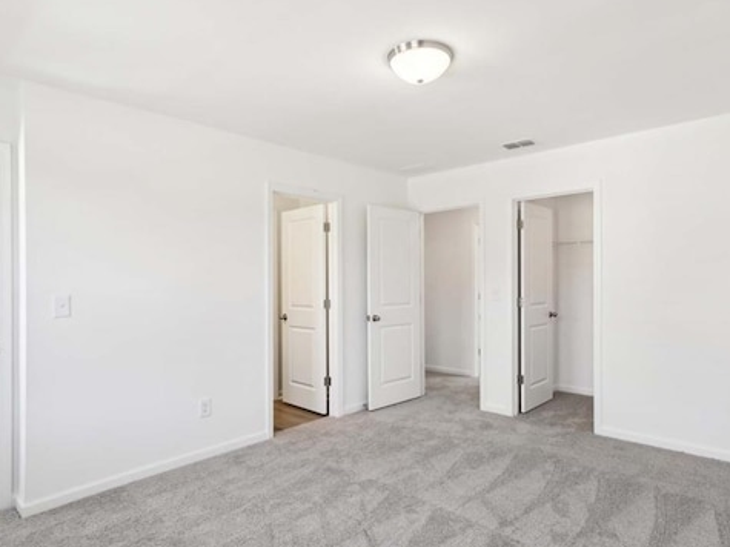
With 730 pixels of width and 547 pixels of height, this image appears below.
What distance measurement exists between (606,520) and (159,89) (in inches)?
136

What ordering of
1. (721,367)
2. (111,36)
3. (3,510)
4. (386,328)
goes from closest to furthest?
(111,36)
(3,510)
(721,367)
(386,328)

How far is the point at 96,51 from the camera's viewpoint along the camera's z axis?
2.35 m

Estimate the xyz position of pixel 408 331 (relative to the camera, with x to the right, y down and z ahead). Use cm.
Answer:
(46, 61, 491)

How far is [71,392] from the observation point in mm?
2799

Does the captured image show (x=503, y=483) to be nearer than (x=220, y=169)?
Yes

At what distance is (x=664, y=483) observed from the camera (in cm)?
283

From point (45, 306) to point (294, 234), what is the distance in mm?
2457

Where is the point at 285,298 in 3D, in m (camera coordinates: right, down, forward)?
(-0.84, 0.27, 4.96)

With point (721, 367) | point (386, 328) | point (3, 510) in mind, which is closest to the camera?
point (3, 510)

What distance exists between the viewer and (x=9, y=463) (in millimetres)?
2692

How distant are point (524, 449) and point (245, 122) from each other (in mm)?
3132

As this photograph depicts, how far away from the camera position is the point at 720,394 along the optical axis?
322 centimetres

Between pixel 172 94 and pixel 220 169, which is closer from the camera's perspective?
pixel 172 94

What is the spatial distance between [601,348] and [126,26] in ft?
12.4

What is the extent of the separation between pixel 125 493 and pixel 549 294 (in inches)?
162

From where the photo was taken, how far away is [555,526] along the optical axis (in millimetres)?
2356

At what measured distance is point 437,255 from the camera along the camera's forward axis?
6653 millimetres

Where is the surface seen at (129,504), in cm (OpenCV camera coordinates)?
(-135, 133, 270)

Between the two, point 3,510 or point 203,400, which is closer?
point 3,510

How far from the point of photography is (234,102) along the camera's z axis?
9.83ft

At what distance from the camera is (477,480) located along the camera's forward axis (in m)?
2.93

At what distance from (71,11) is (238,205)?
68.4 inches
